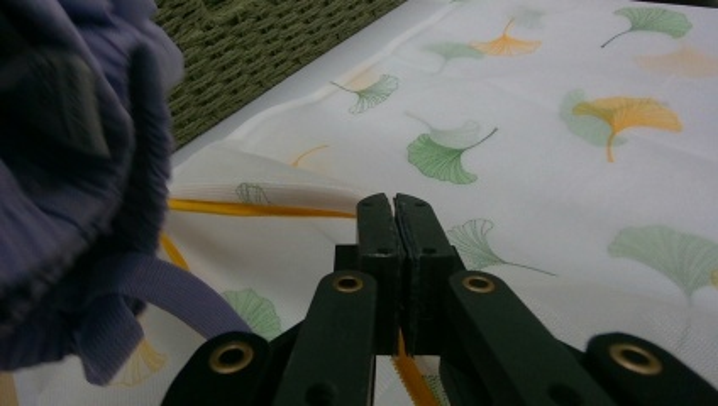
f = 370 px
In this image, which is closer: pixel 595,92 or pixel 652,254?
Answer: Pixel 652,254.
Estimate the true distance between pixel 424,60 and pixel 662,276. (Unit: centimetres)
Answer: 23 centimetres.
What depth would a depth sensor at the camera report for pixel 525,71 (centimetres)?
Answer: 27 centimetres.
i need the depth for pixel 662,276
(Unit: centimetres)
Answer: 16 centimetres.
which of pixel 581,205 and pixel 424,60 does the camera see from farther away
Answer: Pixel 424,60.
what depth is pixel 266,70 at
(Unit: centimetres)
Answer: 33 centimetres.
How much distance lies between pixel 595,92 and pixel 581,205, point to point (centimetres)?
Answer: 10 centimetres.
